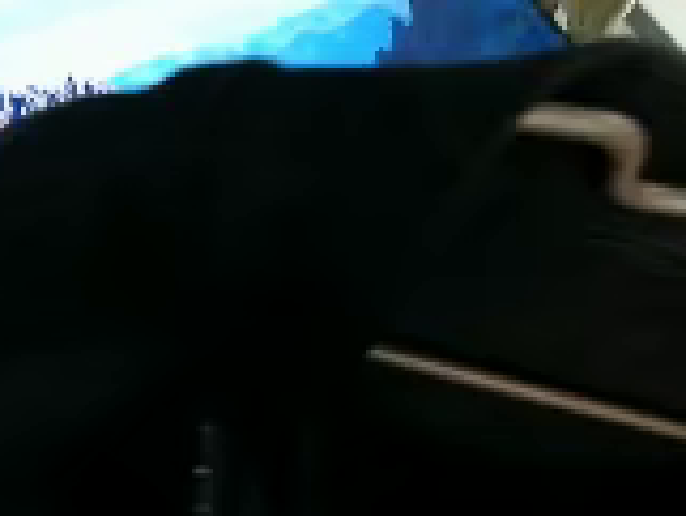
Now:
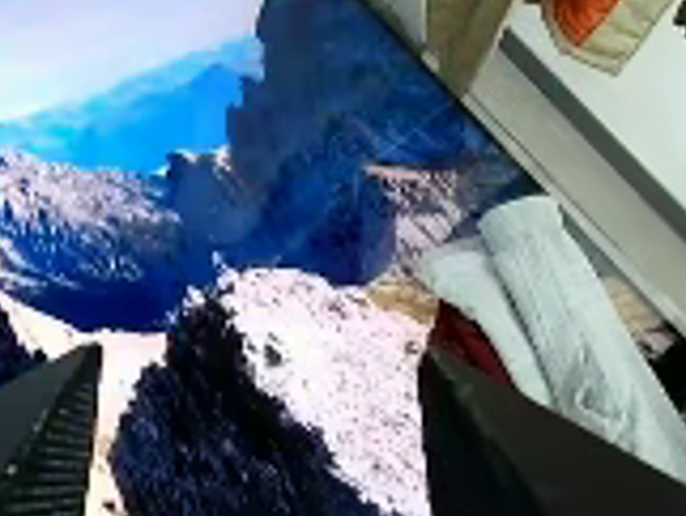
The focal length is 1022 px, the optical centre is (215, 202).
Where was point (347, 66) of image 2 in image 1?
[483, 18]
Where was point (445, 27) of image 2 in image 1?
out of view
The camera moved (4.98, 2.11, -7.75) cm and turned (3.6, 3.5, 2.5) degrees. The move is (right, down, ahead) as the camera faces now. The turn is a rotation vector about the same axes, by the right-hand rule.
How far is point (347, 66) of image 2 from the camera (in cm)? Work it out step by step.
In image 1: (483, 18)
Lens distortion: small
Corrected for the turn = (483, 18) rotated by (-3.6, -3.5, -2.5) degrees = (408, 76)
Shift in x = 408 - 347 = 61 px
Pixels from centre = 408 - 215 = 193 px
Depth = (focal length * move right - pixels from centre * move ahead) / shift = (1022 * 4.98 - 193 * (-7.75)) / 61 = (5089.56 - (-1495.75)) / 61 = 6585.31 / 61 = 108.0 cm
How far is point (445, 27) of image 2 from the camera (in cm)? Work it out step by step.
In image 1: out of view, so can't triangulate
Depth ~ 121.3 cm
